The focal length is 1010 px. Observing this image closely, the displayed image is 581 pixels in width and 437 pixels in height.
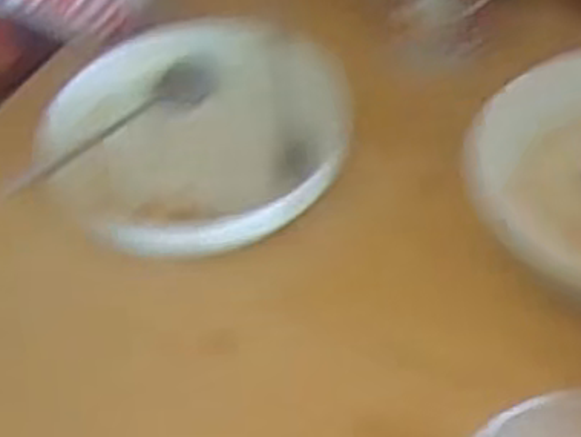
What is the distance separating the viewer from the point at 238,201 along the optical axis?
0.62 metres

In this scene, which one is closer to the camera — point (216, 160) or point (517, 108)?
point (517, 108)

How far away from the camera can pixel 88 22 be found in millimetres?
739

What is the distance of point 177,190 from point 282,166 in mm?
69

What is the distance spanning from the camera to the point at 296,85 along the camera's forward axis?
694 mm

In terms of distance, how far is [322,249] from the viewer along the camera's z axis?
63.2 cm

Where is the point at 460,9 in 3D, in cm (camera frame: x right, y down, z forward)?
(11.7, -14.3, 69.3)

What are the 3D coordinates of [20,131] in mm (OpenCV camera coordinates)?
(-195, -63, 725)

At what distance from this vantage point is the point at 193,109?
68.9 cm

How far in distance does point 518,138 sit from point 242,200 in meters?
0.17

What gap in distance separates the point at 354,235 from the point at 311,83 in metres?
0.12

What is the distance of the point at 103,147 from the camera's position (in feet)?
2.18

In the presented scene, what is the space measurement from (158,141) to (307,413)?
0.22m

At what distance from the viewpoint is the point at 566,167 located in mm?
569

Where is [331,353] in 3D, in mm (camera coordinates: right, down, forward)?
(24, 78, 586)

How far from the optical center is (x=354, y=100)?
2.259 feet

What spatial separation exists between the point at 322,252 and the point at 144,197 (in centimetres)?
11.7

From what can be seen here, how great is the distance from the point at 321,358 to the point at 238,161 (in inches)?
5.95

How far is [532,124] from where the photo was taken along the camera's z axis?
1.930 ft
